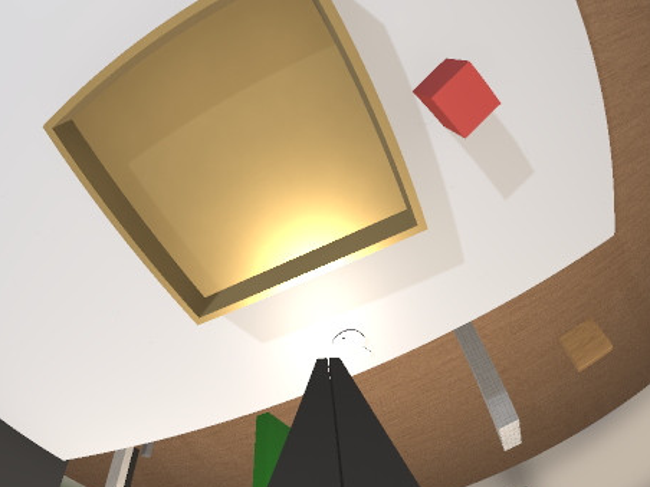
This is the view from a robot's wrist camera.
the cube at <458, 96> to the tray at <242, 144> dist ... 13.5cm
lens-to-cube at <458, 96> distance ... 17.9cm
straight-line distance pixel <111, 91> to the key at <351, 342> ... 28.5cm
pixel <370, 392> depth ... 188.6cm
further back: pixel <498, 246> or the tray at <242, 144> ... pixel <498, 246>
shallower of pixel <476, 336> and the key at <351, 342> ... the key at <351, 342>
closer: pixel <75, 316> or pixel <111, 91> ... pixel <111, 91>
